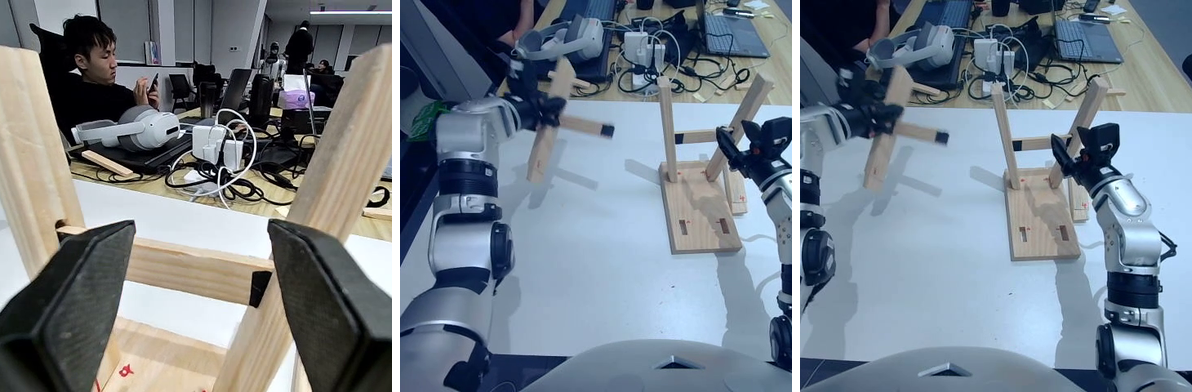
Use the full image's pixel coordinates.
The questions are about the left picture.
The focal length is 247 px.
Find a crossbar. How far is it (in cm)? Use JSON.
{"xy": [186, 268], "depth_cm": 13.5}
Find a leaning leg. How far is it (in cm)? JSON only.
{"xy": [345, 155], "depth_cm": 9.1}
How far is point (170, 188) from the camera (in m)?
0.54
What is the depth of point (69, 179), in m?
0.16
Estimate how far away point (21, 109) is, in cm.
12.9
